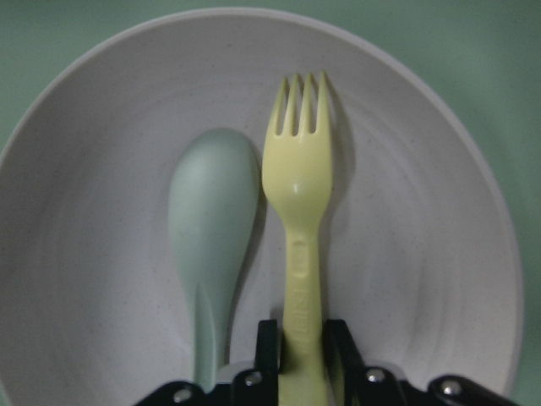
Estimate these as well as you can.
How far is the spot at pixel (127, 102) from me, looking through this camera, in cm? Reply in plain English. Answer: Its depth is about 14.9 centimeters.
Tell me the distance from the camera to the spot at pixel (51, 251). Measure in cm. Reply in plain English. Answer: It's 16.2 centimeters away.
Between the spot at pixel (40, 287) and the spot at pixel (106, 381), what's the distance, in cm? Reply in plain English. Answer: The distance is about 4.9 centimeters.
How far is the spot at pixel (106, 381) from me, looking through this camera, in cm? Reply in plain English. Answer: Its depth is about 16.6 centimeters.
